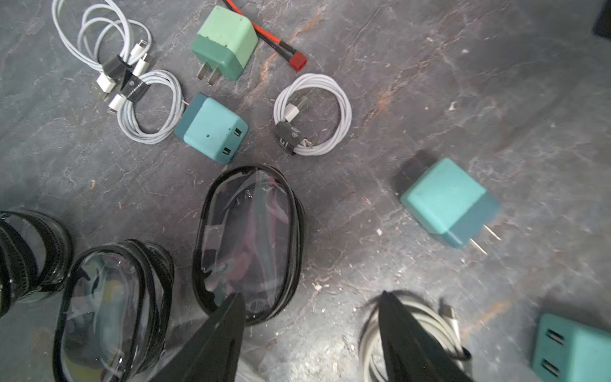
Taking error as where the robot ended minus where it should be, in image x increasing rightward: if it should be at the teal plug adapter at 448,202 but ended at the green adapter at 223,45, is the error positive or negative?
Negative.
To slide the green adapter at 223,45 horizontally in the image until it touches the teal plug adapter at 448,202, which way does the green adapter at 223,45 move, right or left?
Right.
After mirroring the image left-to-right, which would appear higher, the teal plug adapter at 448,202 or the green adapter at 223,45?
The green adapter.
